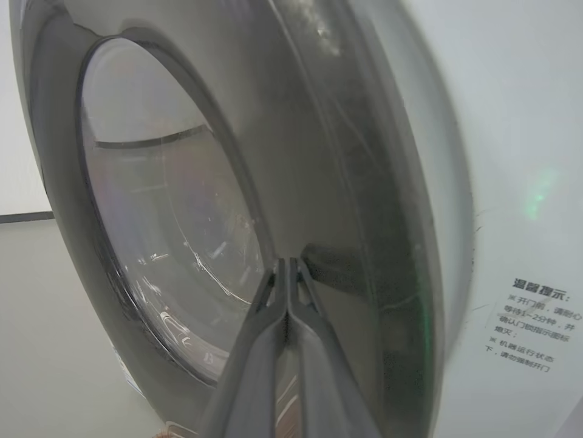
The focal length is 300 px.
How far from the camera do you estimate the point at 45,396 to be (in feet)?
1.907

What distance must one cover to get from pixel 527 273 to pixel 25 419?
833 millimetres

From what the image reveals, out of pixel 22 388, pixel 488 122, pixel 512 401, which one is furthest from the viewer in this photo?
pixel 22 388

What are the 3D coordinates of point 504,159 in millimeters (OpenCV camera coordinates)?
(90, -25, 129)

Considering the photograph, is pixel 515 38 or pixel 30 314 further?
pixel 30 314

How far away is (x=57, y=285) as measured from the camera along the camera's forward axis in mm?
918

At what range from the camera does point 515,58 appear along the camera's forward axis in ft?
0.377

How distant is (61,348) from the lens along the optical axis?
70.1 centimetres

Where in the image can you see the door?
[314,152]

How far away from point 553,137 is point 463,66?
4.5 cm

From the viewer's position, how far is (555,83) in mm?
111

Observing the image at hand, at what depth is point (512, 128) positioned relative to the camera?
123 mm

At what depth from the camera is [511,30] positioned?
0.113 meters

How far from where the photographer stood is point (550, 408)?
151 mm

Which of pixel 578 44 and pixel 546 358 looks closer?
pixel 578 44

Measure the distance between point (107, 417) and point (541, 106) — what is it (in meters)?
0.771

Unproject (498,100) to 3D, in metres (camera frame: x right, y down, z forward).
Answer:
(0.084, -0.048, 0.123)
